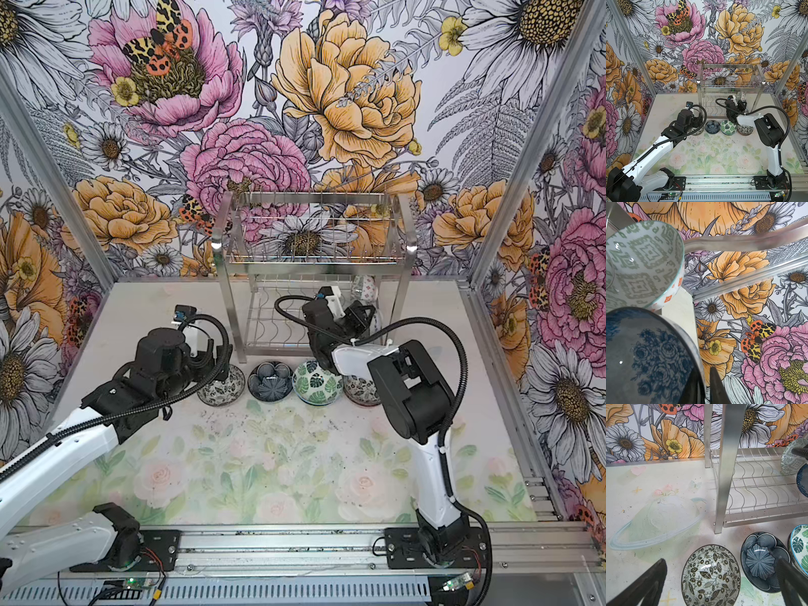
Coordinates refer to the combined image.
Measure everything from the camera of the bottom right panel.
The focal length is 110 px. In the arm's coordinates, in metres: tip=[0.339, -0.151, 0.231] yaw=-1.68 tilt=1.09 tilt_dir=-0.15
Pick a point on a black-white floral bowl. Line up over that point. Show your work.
Black-white floral bowl: pixel (711, 577)
Spot straight below the gripper: (714, 581)
Error right in the image: about -0.008 m
Error up in the image: about 0.007 m
Image right, in the arm's axes = (cos(yaw), sin(yaw)) = (cos(-1.68), sin(-1.68)) = (-0.109, -0.994)
Image up, in the arm's axes = (-sin(yaw), cos(yaw)) = (0.994, -0.109)
Move = error right * image right + error up * image up = -0.008 * (-0.109, -0.994) + 0.007 * (0.994, -0.109) = (0.008, 0.007) m
New position = tip + move = (0.339, -0.151) + (0.008, 0.007) = (0.347, -0.144) m
Length of the move = sqrt(0.008^2 + 0.007^2) = 0.011 m
Lined up before the move (within 0.02 m)? 0.011 < 0.02, so yes
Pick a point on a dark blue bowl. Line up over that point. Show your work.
Dark blue bowl: pixel (762, 561)
Spot straight below the gripper: (714, 581)
Error right in the image: about 0.123 m
Error up in the image: about 0.038 m
Image right, in the arm's axes = (cos(yaw), sin(yaw)) = (cos(-1.68), sin(-1.68)) = (-0.109, -0.994)
Image up, in the arm's axes = (-sin(yaw), cos(yaw)) = (0.994, -0.109)
Move = error right * image right + error up * image up = 0.123 * (-0.109, -0.994) + 0.038 * (0.994, -0.109) = (0.024, -0.126) m
New position = tip + move = (0.339, -0.151) + (0.024, -0.126) = (0.363, -0.277) m
Length of the move = sqrt(0.024^2 + (-0.126)^2) = 0.128 m
Lined up before the move (within 0.02 m)? 0.128 >= 0.02, so no
